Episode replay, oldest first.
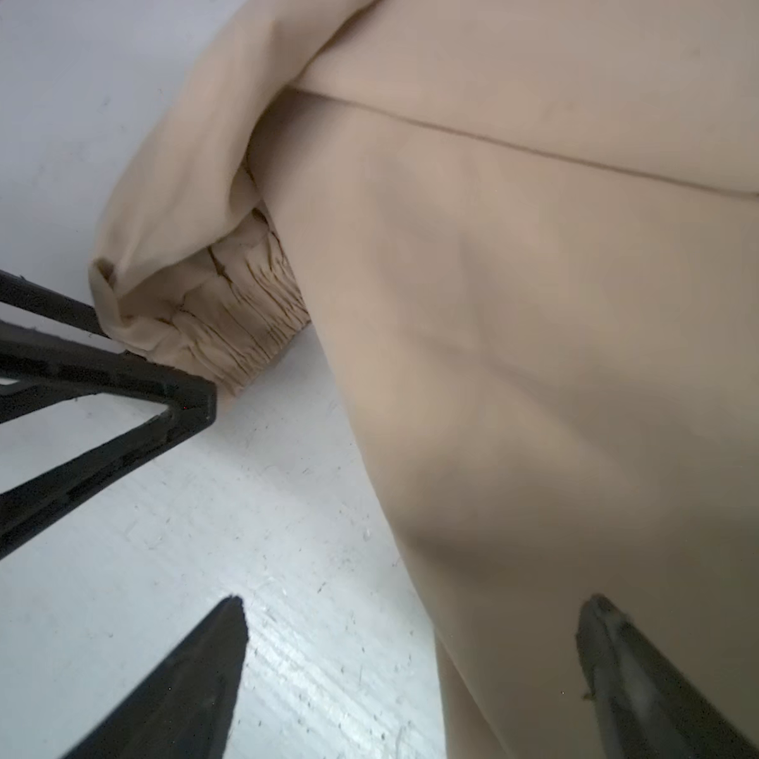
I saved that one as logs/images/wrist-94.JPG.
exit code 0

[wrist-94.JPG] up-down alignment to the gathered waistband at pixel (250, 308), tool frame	up 2.5 cm
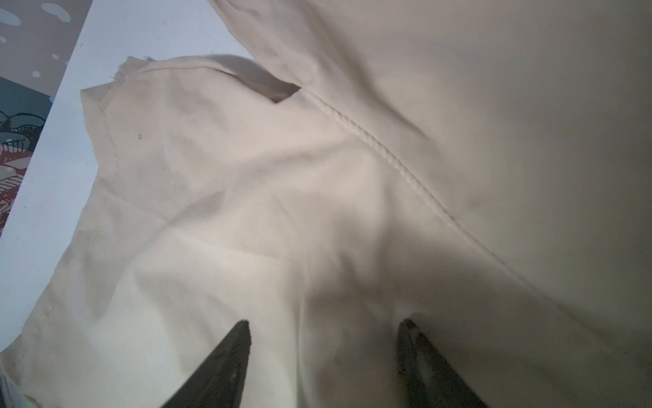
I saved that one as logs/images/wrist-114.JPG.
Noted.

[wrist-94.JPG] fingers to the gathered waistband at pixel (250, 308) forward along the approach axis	12.2 cm
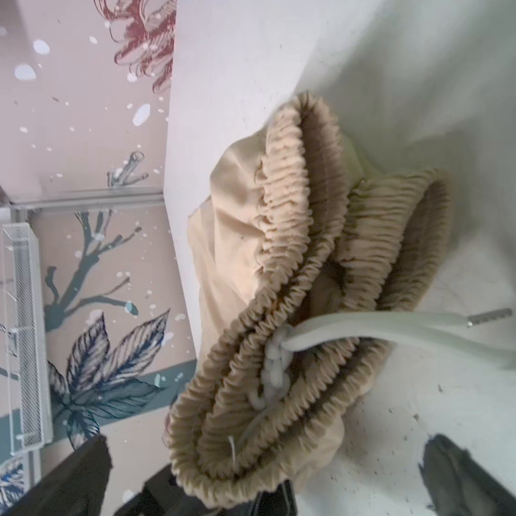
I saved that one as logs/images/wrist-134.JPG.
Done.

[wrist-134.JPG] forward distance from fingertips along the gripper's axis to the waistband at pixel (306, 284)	3.8 cm
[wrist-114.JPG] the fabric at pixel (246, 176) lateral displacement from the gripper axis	left 4.3 cm
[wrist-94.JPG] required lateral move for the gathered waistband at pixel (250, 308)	left
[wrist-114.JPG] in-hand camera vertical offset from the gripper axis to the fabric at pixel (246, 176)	up 4.0 cm
